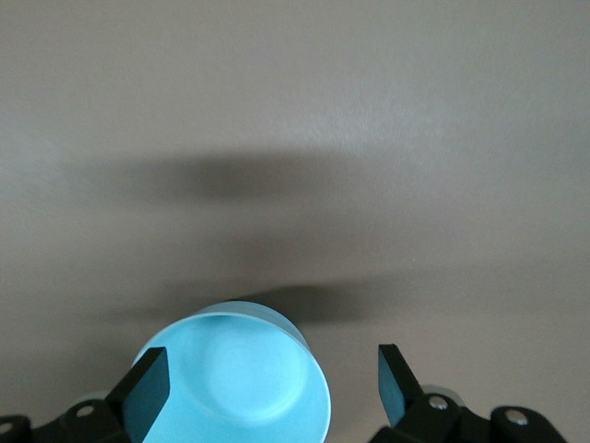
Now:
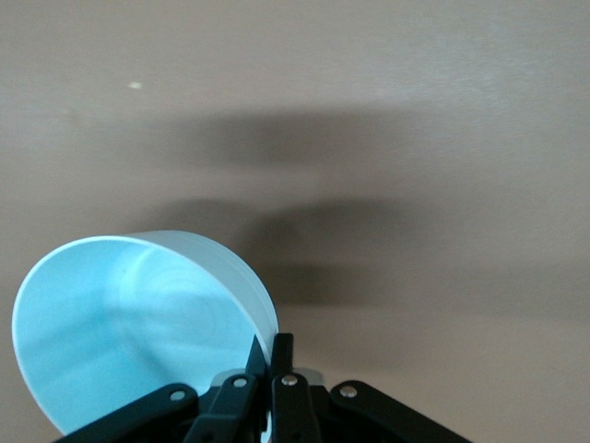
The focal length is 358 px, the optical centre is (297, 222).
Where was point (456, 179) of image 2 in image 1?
[284, 265]
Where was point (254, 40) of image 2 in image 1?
[105, 155]
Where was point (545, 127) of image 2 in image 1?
[345, 222]
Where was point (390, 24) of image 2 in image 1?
[216, 144]
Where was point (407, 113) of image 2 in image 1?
[237, 214]
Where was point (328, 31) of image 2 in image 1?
[167, 149]
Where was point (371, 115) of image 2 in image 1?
[209, 216]
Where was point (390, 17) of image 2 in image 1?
[215, 139]
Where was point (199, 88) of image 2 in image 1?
[58, 194]
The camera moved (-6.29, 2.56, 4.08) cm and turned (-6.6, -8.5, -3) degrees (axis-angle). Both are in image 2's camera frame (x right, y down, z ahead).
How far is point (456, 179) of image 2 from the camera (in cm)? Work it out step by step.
In image 1: (284, 265)
Lens distortion: small
Without the rotation = (284, 265) rotated by (6.6, 8.5, 3) degrees = (336, 224)
Disparity in x = 336 - 456 = -120 px
Pixels from centre = 336 - 297 = 39 px
Depth = (focal length × move right - pixels from centre × move ahead) / disparity = (358 × (-6.29) - 39 × 4.08) / (-120) = (-2251.82 - 159.12) / (-120) = -2410.94 / (-120) = 20.1 cm
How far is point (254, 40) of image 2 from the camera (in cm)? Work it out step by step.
In image 1: (105, 155)
Lens distortion: small
Without the rotation = (105, 155) rotated by (6.6, 8.5, 3) degrees = (169, 109)
Disparity in x = 169 - 254 = -85 px
Pixels from centre = 169 - 297 = -128 px
Depth = (focal length × move right - pixels from centre × move ahead) / disparity = (358 × (-6.29) - (-128) × 4.08) / (-85) = (-2251.82 - (-522.24)) / (-85) = -1729.58 / (-85) = 20.3 cm
